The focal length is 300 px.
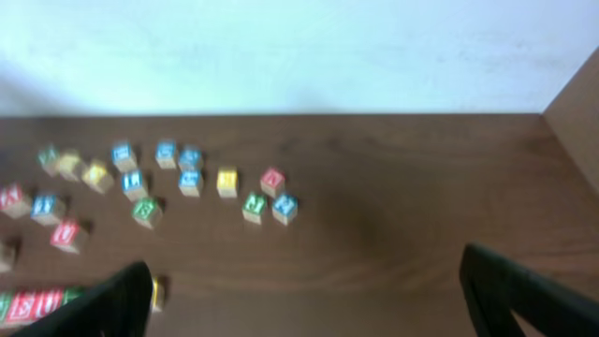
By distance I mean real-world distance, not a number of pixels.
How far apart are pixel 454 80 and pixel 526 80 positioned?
143 millimetres

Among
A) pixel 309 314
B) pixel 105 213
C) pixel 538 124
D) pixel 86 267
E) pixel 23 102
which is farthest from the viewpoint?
pixel 538 124

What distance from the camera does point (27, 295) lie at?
39.0 centimetres

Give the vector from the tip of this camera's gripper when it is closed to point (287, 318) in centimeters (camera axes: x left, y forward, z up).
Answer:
(1.1, 31.3, -17.0)

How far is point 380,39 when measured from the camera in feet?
1.67

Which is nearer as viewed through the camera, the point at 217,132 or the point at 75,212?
the point at 75,212

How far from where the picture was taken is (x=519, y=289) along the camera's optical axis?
0.07 metres

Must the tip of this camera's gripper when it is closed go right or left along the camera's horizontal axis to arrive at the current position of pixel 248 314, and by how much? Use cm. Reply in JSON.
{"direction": "left", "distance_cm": 6.5}

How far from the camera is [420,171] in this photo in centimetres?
55.6

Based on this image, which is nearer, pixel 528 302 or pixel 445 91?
pixel 528 302

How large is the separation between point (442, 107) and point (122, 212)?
64.0cm

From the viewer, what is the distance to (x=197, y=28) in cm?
48.4

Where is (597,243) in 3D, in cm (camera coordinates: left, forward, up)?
(-48.0, 48.1, -12.3)

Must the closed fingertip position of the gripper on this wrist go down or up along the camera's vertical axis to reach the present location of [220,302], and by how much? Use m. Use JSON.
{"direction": "down", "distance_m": 0.153}

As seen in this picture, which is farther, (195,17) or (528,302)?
(195,17)

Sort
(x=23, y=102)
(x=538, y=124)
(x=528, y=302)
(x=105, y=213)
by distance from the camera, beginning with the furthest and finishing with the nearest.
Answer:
(x=538, y=124)
(x=23, y=102)
(x=105, y=213)
(x=528, y=302)

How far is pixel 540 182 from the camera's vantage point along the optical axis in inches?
21.63

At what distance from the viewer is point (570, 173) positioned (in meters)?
0.56

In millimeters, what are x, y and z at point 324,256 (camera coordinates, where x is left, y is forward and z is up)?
(-42, 459, -135)

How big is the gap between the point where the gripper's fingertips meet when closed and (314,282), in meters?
0.37

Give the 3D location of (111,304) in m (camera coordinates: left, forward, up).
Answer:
(0.046, 0.075, -0.034)

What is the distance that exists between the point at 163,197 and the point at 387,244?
0.38 metres

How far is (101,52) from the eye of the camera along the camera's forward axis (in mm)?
512

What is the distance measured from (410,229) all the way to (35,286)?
559 millimetres

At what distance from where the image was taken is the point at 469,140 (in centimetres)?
60.5

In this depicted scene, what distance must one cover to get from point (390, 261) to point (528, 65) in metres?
0.45

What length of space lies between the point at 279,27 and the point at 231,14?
0.250 ft
